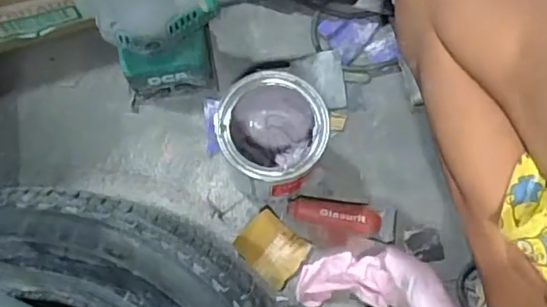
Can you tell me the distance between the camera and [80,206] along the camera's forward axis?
47.8cm

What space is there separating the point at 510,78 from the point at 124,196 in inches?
16.49

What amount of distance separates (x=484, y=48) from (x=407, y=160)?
0.768 ft

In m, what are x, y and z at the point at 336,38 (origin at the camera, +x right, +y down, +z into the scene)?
(0.075, -0.137, 0.658)

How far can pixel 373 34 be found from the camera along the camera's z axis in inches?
26.49

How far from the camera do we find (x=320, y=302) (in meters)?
0.589

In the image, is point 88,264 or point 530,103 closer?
point 530,103

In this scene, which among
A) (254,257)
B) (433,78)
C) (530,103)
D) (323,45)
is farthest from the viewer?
(323,45)

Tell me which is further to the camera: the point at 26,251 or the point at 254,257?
the point at 254,257

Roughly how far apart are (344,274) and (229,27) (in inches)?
12.61

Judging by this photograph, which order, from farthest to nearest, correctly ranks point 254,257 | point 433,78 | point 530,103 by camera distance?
point 254,257 > point 433,78 > point 530,103

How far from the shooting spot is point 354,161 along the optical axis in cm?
63.2

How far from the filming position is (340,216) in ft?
1.958

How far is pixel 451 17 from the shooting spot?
428 millimetres

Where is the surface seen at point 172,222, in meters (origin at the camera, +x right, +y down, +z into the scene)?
(-0.090, 0.062, 0.490)

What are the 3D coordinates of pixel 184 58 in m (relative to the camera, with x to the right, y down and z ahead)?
(-0.098, -0.105, 0.607)

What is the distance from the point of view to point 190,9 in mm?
545

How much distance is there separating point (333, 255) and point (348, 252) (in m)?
0.017

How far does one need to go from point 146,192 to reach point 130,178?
2.5 centimetres

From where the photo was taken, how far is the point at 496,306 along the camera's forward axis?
1.486 ft

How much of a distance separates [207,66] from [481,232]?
1.124 feet

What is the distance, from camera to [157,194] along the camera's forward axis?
624 millimetres

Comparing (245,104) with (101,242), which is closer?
(101,242)
